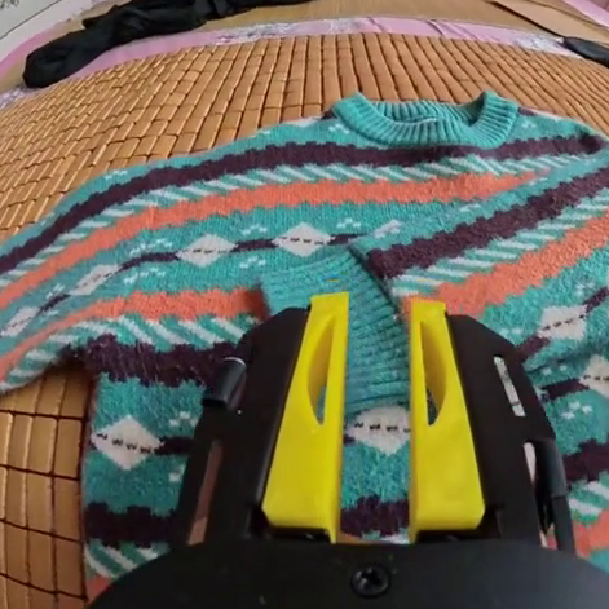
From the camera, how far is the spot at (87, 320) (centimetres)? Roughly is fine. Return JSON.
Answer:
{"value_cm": 26}
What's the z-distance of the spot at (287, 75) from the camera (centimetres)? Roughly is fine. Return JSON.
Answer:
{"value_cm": 55}
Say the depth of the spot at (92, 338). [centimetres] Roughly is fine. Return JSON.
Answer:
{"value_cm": 24}
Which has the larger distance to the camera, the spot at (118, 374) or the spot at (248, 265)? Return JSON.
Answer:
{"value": "spot at (248, 265)"}
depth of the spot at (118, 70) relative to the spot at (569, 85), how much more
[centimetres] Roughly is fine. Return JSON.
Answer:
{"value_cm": 18}
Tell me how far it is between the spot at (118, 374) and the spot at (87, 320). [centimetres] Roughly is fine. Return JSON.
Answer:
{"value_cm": 6}
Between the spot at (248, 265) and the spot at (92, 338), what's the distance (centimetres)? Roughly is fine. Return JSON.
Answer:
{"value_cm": 14}
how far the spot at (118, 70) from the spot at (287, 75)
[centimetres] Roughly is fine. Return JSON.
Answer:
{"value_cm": 44}
